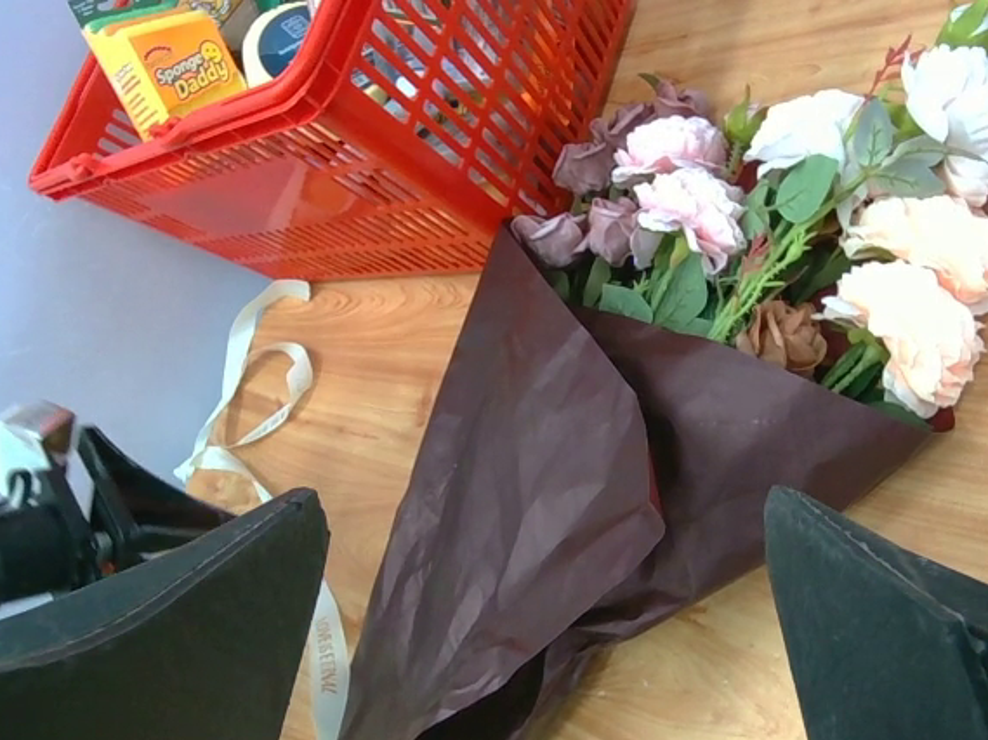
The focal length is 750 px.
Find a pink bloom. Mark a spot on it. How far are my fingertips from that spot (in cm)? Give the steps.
Where the fingertips would meet: pixel (516, 503), depth ≈ 14.9 cm
Pink bloom: pixel (690, 200), depth ≈ 41.3 cm
Forward = object depth - fingertip depth = 41.3 - 14.9 = 26.4 cm
Right of the fingertips ≈ 8.6 cm
Down from the fingertips ≈ -13.6 cm
Distance = √(forward² + right² + down²) = √(26.4² + 8.6² + (-13.6)²) = 30.9 cm
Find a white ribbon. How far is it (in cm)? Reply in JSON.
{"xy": [214, 459], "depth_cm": 75.5}
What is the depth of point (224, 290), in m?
0.834
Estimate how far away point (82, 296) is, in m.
0.733
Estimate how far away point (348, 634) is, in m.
0.549
